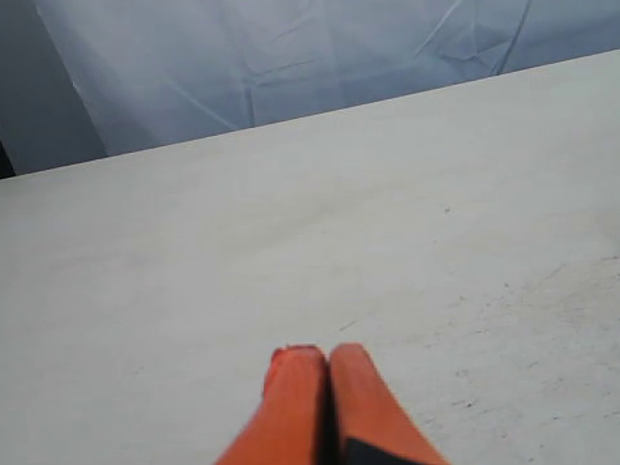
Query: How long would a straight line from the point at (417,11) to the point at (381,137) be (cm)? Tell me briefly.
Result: They're about 18.2 cm apart.
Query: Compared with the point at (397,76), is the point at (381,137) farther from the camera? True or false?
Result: false
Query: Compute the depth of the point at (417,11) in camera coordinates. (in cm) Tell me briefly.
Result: 71.4 cm or so.
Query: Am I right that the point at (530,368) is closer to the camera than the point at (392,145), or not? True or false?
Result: true
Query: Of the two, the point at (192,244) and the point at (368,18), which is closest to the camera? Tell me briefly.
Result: The nearer one is the point at (192,244).
